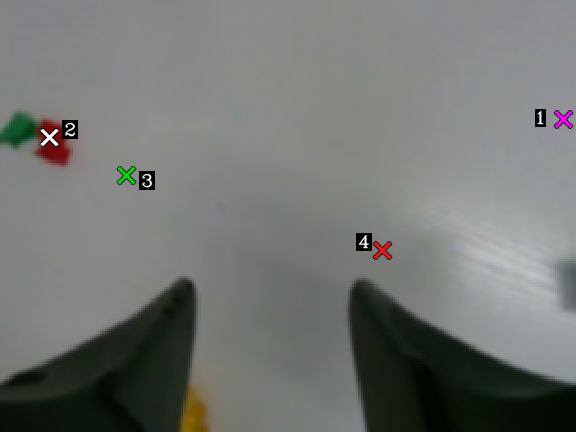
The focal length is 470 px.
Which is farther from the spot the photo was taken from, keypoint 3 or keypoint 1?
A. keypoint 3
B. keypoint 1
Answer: A
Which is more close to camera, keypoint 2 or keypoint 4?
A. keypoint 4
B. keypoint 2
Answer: A
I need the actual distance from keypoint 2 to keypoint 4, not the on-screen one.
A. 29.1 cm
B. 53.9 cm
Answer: A
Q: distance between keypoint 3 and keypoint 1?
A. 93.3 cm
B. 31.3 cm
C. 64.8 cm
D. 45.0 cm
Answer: B
